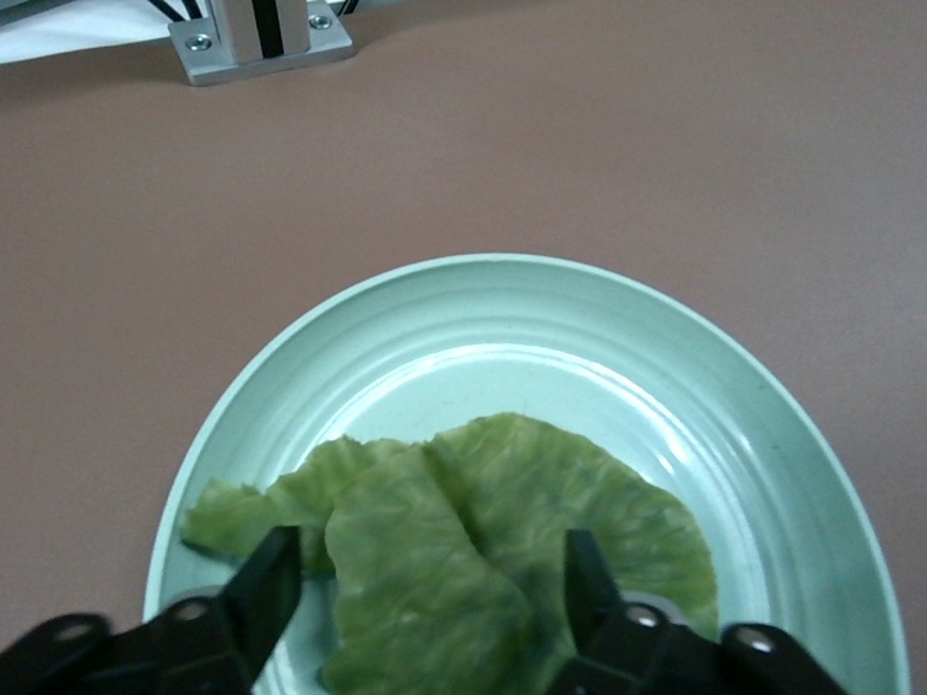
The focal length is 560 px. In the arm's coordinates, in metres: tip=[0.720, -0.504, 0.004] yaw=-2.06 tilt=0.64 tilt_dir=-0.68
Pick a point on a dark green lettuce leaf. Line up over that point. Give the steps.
Dark green lettuce leaf: at (478, 543)
Spot straight below the gripper: (432, 565)
Gap right in the picture ≈ 0.012 m
Gap up in the picture ≈ 0.004 m
Picture right, in the arm's axes = (cos(yaw), sin(yaw)) = (cos(-2.06), sin(-2.06)) = (-0.470, -0.883)
Picture up, in the arm's axes = (-sin(yaw), cos(yaw)) = (0.883, -0.470)
Move = gap right · picture right + gap up · picture up = 0.012 · (-0.470, -0.883) + 0.004 · (0.883, -0.470) = (-0.002, -0.012) m
Goal = tip + move = (0.720, -0.504) + (-0.002, -0.012) = (0.718, -0.516) m
Distance to move = √((-0.002)² + (-0.012)²) = 0.012 m
Lined up to begin with (within 0.02 m)? 0.012 < 0.02, so yes
